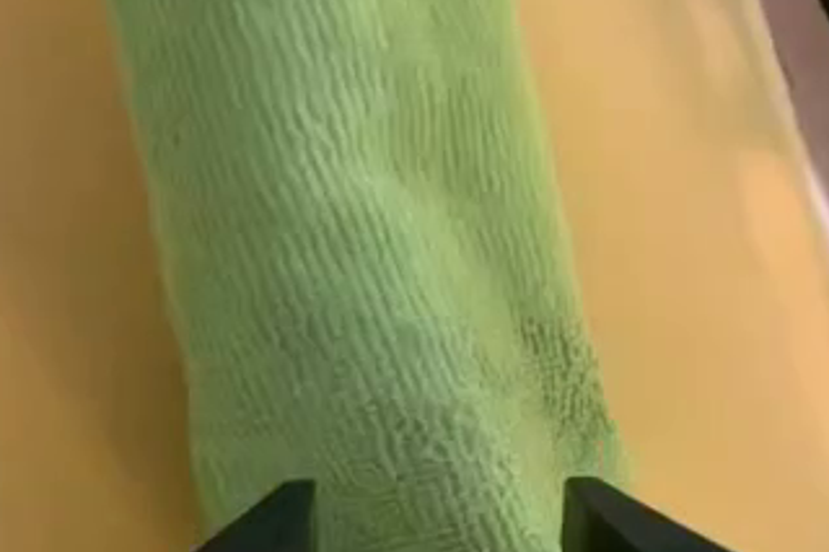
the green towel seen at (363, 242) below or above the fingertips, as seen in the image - above
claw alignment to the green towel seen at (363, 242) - 1.0 cm to the left; 3.0 cm up
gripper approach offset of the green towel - 2.6 cm
